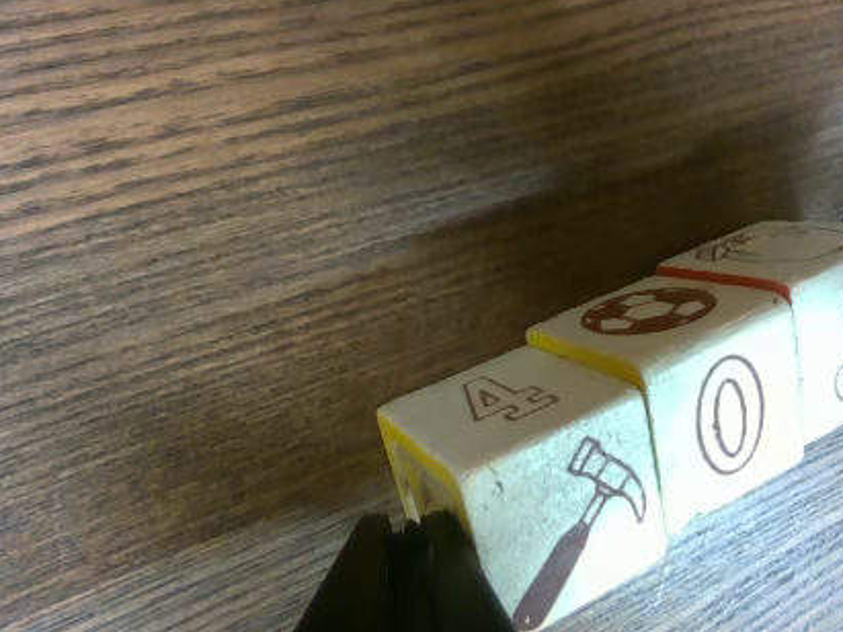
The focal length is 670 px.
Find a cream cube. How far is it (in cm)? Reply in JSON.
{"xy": [690, 339], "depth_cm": 9.6}
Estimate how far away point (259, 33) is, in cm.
9.3
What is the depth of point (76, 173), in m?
0.087
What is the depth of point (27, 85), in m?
0.083
